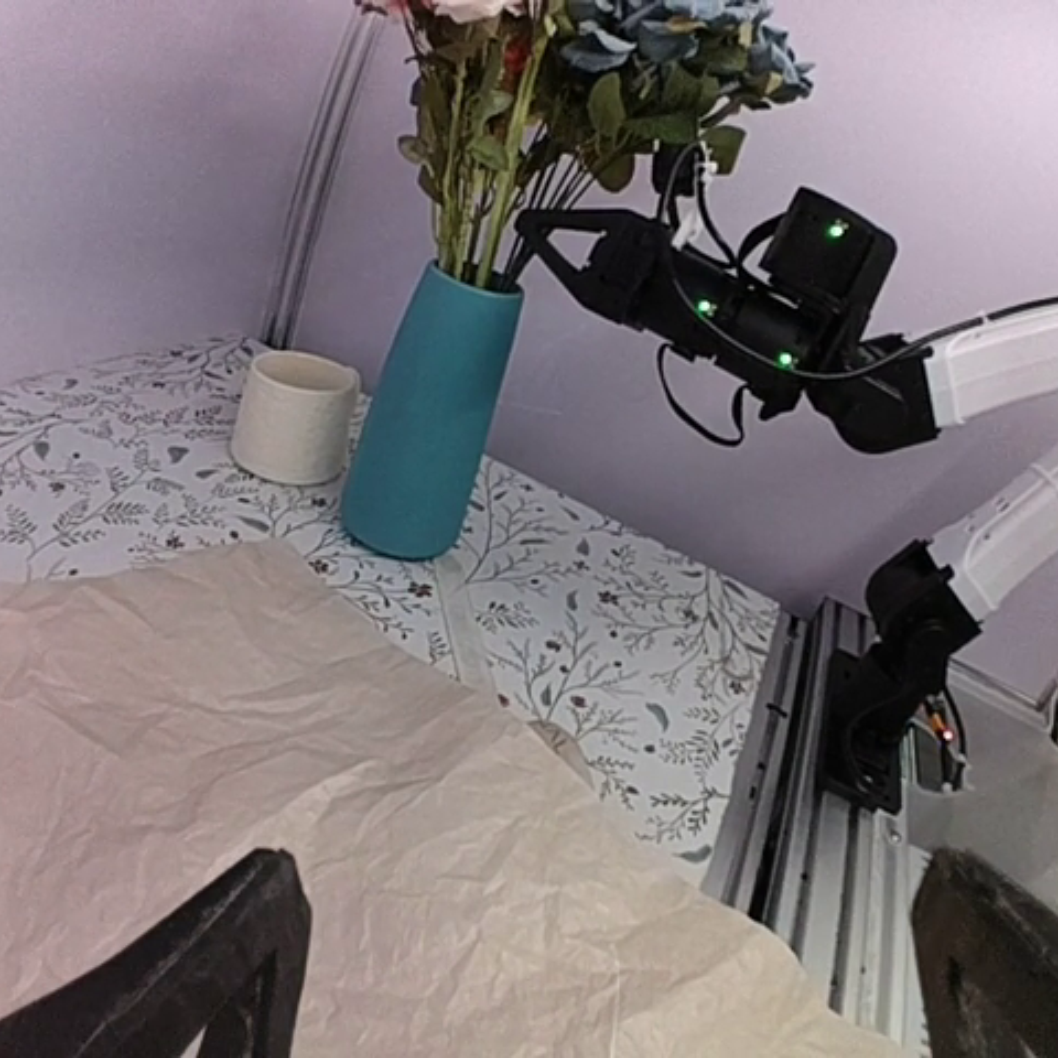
Centring the cream mug horizontally in the photo means moving it to the right.
Shifting the cream mug located at 298,395 onto where the vase located at 422,446 is means going, along the camera's axes, 4 in right, 2 in down and 1 in back.
